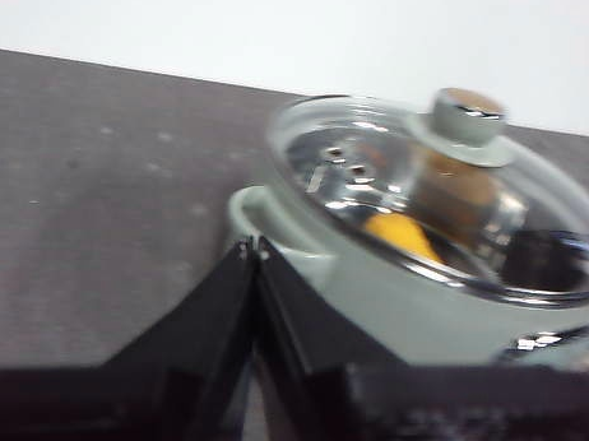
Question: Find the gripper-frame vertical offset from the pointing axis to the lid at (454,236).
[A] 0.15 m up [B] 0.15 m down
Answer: [B] 0.15 m down

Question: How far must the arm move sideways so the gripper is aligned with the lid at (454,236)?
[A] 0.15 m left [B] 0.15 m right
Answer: [B] 0.15 m right

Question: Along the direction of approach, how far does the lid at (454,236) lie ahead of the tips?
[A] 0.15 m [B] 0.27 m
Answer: [B] 0.27 m

